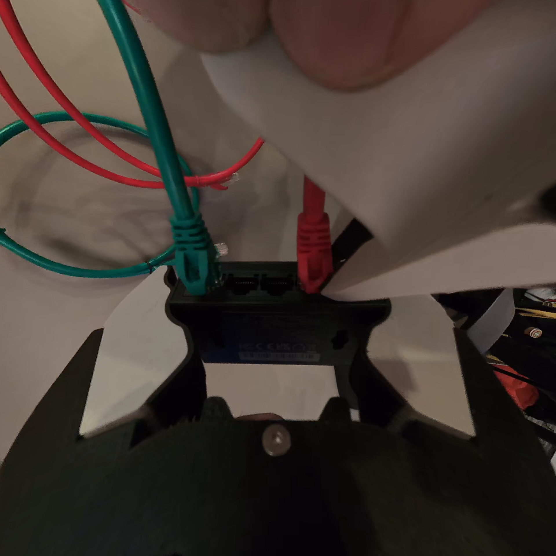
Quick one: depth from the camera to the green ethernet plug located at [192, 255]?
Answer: 8.1cm
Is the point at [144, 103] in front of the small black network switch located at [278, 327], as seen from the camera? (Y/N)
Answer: Y
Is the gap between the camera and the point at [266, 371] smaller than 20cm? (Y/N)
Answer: N
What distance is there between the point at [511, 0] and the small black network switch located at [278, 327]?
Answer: 8.8cm
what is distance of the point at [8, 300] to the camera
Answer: 18.3cm
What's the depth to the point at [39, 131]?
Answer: 13.8cm
